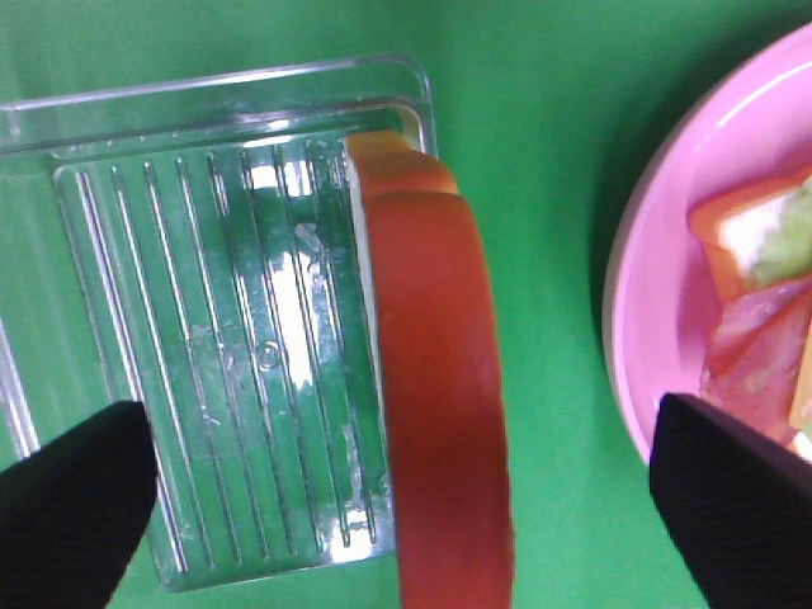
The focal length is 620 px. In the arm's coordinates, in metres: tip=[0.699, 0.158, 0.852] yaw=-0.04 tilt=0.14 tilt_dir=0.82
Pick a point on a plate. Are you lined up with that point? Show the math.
Plate: pixel (749, 133)
Going straight down, the gripper lands at: (403, 441)
Error right in the picture ≈ 0.133 m
Error up in the picture ≈ 0.057 m
Picture right, in the arm's axes = (cos(yaw), sin(yaw)) = (cos(-0.04), sin(-0.04)) = (0.999, -0.040)
Picture up, in the arm's axes = (-sin(yaw), cos(yaw)) = (0.040, 0.999)
Move = error right × picture right + error up × picture up = 0.133 × (0.999, -0.040) + 0.057 × (0.040, 0.999) = (0.135, 0.052) m
New position = tip + move = (0.699, 0.158) + (0.135, 0.052) = (0.834, 0.210) m
Distance to move = √(0.135² + 0.052²) = 0.145 m
Lined up (within 0.02 m)? 0.145 ≥ 0.02, so no
